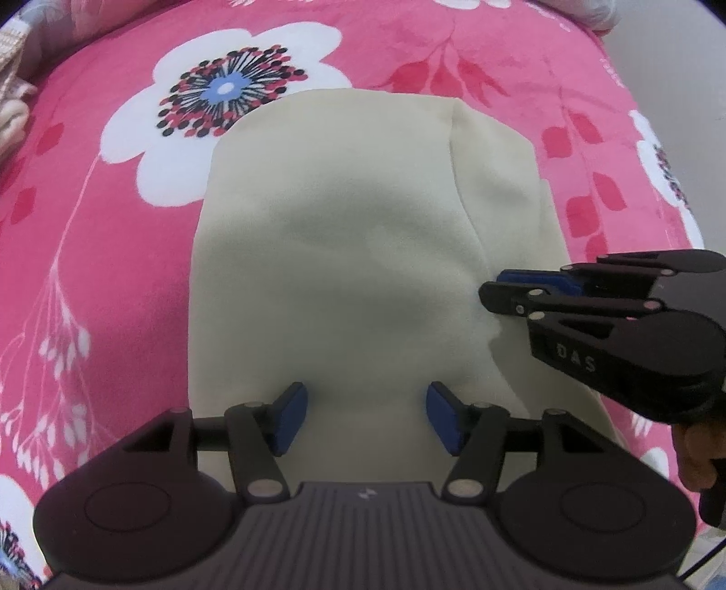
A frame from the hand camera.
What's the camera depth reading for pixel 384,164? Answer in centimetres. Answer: ~18.3 cm
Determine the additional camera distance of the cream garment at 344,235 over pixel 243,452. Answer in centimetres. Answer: ~10.1 cm
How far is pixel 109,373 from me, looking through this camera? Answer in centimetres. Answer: ~18.3 cm
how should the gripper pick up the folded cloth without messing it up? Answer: pinch all the layers together gently and lift slowly so it stays folded.
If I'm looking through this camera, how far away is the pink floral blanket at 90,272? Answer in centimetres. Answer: ~19.5 cm
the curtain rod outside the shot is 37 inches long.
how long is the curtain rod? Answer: 37 inches
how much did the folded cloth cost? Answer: there's no way to tell its price from the photo.
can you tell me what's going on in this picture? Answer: a folded piece of cream fabric lies on a pink flowered cover, with a black gripper at the bottom of the view and another one reaching in from the right.
